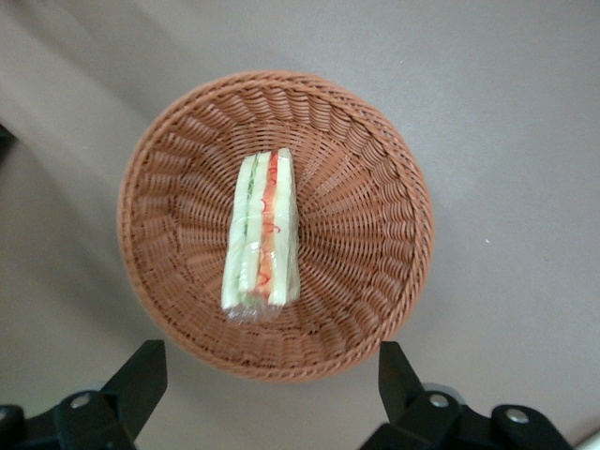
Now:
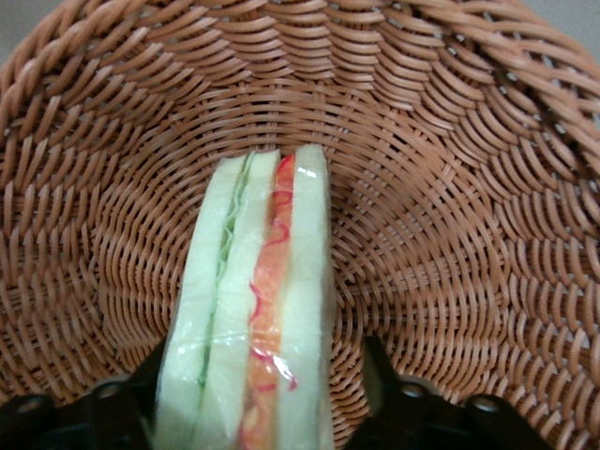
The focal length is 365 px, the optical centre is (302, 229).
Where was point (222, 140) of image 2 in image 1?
[243, 149]
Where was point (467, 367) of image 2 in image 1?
[367, 253]
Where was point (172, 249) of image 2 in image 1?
[219, 204]
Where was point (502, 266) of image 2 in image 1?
[378, 201]
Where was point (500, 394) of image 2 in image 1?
[382, 263]
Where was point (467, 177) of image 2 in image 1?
[356, 160]
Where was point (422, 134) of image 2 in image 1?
[334, 141]
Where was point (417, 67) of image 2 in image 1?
[325, 114]
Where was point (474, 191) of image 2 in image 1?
[360, 166]
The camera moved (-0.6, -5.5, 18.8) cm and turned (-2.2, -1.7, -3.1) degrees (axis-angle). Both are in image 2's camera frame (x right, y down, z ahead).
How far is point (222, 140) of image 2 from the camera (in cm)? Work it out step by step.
Same point in image 1: (243, 149)
Lens distortion: small
Corrected for the turn = (243, 149) rotated by (2.2, 1.7, 3.1) degrees = (258, 132)
Parallax in x = 258 - 222 = 36 px
Pixels from centre = 258 - 302 = -44 px
Depth = (focal length * move right - pixels from centre * move ahead) / parallax = (365 * (-0.6) - (-44) * 18.8) / 36 = (-219 - (-827.2)) / 36 = 608.2 / 36 = 16.9 cm
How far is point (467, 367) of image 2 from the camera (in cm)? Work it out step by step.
Same point in image 1: (367, 253)
Lens distortion: small
Corrected for the turn = (367, 253) rotated by (2.2, 1.7, 3.1) degrees = (377, 243)
Parallax in y = 243 - 367 = -124 px
Pixels from centre = 243 - 229 = 14 px
Depth = (focal length * move down - pixels from centre * move ahead) / parallax = (365 * (-5.5) - 14 * 18.8) / (-124) = (-2007.5 - 263.2) / (-124) = -2270.7 / (-124) = 18.3 cm
